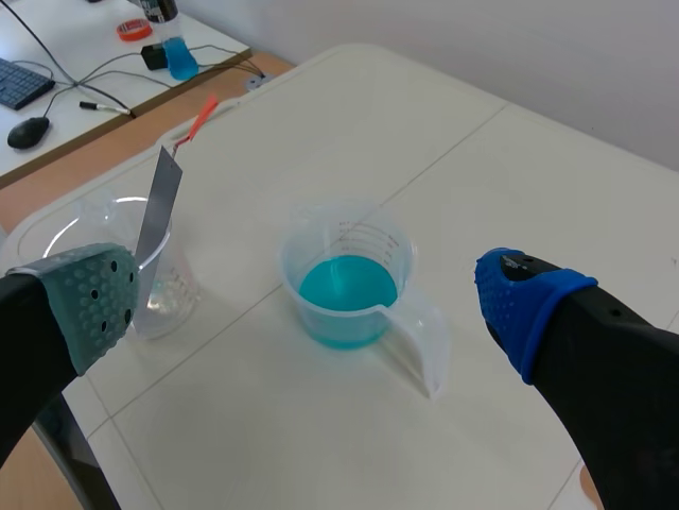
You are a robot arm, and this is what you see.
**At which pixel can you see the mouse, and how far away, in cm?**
x=32, y=130, 87.2 cm

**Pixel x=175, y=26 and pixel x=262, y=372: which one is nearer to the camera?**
pixel x=262, y=372

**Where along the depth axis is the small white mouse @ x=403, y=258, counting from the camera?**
not in view

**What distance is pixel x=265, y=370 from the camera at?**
about 33.4 cm

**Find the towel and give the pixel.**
not in the image

